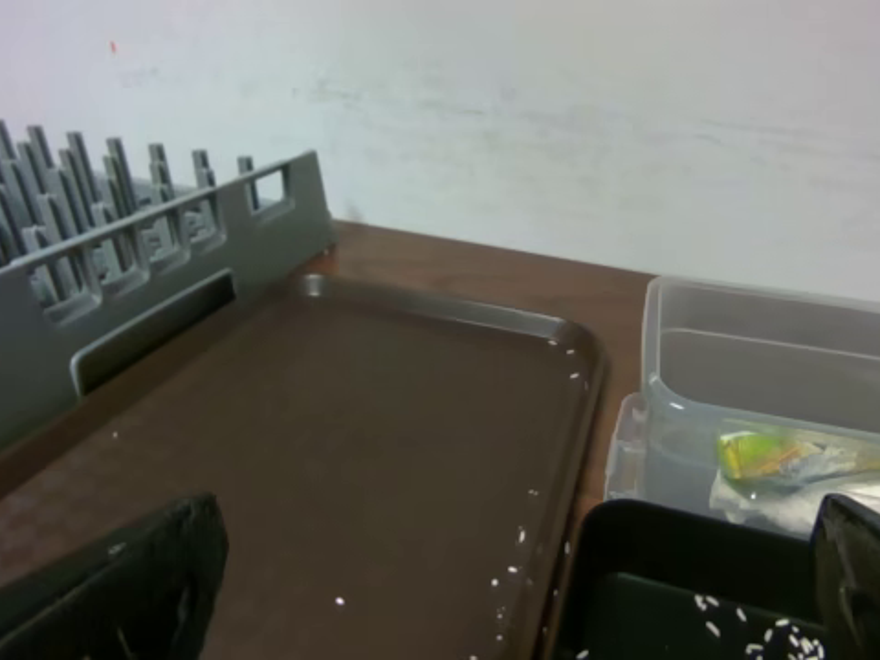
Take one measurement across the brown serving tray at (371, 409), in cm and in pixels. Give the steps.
Actual size ≈ 30.6 cm
Opposite edges: (44, 432), (567, 515)
Size in the image = √((567 - 44)² + (515 - 432)²) = 530 px
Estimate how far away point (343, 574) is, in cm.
28.2
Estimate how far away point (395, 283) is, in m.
0.55
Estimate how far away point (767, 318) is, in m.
0.34
